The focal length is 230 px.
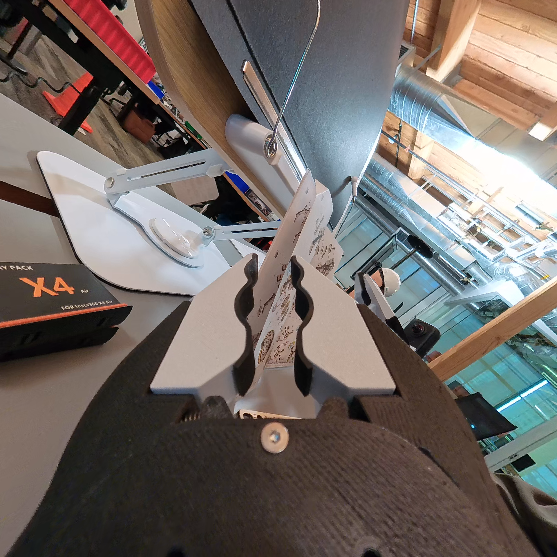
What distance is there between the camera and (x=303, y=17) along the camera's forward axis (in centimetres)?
12.8

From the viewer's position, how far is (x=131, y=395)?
62 millimetres

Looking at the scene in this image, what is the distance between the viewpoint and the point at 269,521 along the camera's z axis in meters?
0.040

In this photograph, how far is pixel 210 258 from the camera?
0.335m

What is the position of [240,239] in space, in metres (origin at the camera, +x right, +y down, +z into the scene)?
(-0.095, -0.097, 0.584)

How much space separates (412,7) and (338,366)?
4250mm

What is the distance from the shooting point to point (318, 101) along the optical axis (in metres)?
0.174

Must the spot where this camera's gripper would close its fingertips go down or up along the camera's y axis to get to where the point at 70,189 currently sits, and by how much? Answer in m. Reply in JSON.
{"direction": "up", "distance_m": 0.061}

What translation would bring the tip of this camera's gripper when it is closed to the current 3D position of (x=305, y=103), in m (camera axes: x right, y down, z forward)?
(0.019, -0.106, 0.008)

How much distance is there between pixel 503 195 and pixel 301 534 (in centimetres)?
496.3

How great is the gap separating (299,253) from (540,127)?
3.385 metres

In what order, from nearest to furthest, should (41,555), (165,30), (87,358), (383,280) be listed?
1. (41,555)
2. (165,30)
3. (87,358)
4. (383,280)

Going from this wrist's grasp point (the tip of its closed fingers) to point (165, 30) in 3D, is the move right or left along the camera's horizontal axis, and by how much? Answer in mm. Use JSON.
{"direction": "left", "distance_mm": 42}

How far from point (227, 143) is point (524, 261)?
15.447 feet

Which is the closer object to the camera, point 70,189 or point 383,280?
point 70,189

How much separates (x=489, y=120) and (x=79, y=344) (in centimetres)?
323.7

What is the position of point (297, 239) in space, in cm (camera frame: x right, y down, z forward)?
(1.3, -2.7, 16.2)

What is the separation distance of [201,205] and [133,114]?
1770 mm

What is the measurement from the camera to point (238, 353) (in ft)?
0.239

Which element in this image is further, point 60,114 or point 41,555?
point 60,114

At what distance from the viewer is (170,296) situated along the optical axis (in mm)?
209

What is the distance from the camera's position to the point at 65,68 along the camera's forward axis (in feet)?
10.086

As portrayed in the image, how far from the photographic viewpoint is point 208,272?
29.6 cm

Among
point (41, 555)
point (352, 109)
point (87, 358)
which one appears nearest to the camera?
point (41, 555)

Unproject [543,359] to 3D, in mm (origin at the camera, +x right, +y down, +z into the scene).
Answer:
(4932, 1516, 4354)

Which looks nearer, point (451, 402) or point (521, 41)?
point (451, 402)

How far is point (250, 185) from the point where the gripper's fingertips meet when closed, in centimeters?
6.0
